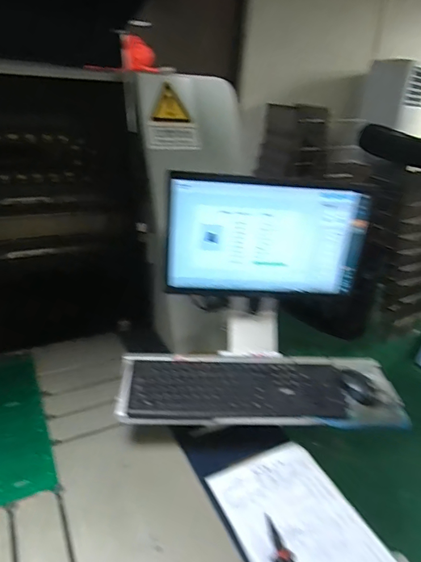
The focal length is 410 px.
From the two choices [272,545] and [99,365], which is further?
[99,365]

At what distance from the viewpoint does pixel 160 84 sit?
3.716ft

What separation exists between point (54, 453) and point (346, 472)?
161.0 cm

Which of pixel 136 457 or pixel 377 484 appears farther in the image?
pixel 377 484

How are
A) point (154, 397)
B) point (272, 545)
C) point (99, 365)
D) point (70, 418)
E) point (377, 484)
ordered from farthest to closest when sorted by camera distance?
point (377, 484), point (99, 365), point (70, 418), point (154, 397), point (272, 545)

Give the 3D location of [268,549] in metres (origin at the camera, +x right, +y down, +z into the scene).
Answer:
(0.096, 0.444, 0.670)

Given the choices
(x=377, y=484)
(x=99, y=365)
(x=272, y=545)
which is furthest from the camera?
(x=377, y=484)

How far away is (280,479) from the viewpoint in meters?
0.79

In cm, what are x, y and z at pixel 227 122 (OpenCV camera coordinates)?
(5.1, -46.7, 122.0)

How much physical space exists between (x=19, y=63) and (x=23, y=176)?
1.064 feet

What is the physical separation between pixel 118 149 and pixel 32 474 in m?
0.94

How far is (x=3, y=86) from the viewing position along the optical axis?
178.9cm

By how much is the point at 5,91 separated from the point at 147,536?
184.6 cm

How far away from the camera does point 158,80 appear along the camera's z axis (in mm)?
1128

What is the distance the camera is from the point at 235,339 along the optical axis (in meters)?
0.99

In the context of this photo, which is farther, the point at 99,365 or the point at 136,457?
the point at 99,365

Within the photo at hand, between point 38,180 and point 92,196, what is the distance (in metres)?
0.17

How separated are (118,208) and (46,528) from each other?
98.6 centimetres

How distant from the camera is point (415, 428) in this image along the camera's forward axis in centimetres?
193.2

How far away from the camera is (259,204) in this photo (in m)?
0.85

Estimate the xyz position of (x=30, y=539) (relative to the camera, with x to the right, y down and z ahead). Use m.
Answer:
(-0.290, 0.418, 0.663)

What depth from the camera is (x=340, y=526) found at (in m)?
0.72

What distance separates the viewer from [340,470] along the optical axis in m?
1.98
